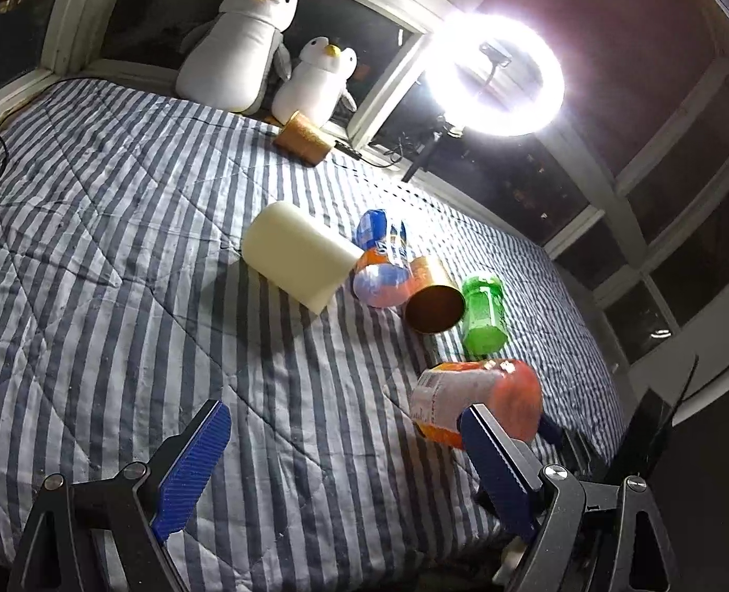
What depth does the camera see the surface at <514, 394> at (metres)? Reply in plain English. Answer: 0.225 m.
What distance separates the surface at <195, 123> from the surface at <111, 339> (metres)? Reply in plain English. Answer: Just about 0.383 m.
How far off is the surface at <111, 339> from whoever took this picture (metres)? Reply in plain English. Answer: About 0.180 m from the camera.
I need the actual distance from the surface at <273, 416> to the surface at <221, 480>, not the on-screen one. In metres, please. Reply in plain English. Answer: roughly 0.065 m
Compared with the surface at <277, 305>, is the surface at <221, 480> farther from the camera? Write 1 for yes and 0 for no. Answer: 0
Give me the range from the camera to the surface at <342, 273>. In metres, please. Reply in plain English. Answer: 0.270 m from the camera.
nearer the camera? the surface at <195, 123> or the surface at <273, 416>
Reply in plain English. Answer: The surface at <273, 416> is closest.
